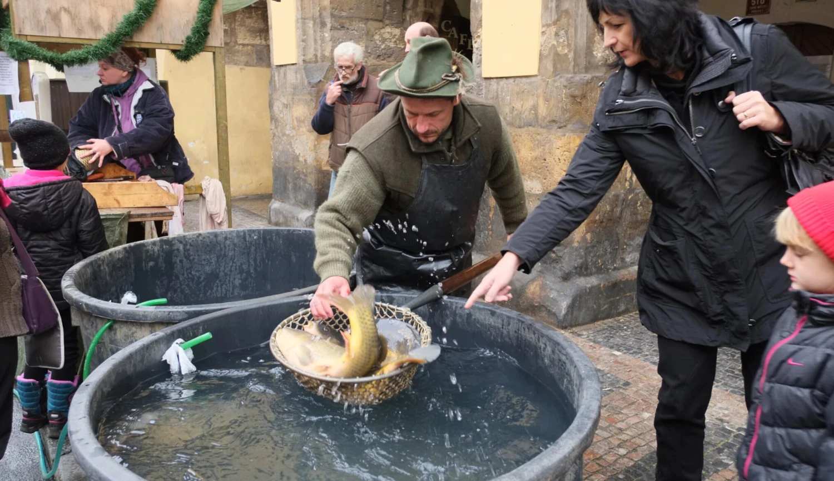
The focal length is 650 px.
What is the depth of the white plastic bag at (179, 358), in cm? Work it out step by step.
Opposite edges: (175, 340), (195, 371)
Physical size ≈ 13.6 cm
Size in the image = sqrt((195 - 175)^2 + (371 - 340)^2) = 37 px
Distance = focal length * physical size / size in the image = 650 * 13.6 / 37 = 238.9 cm
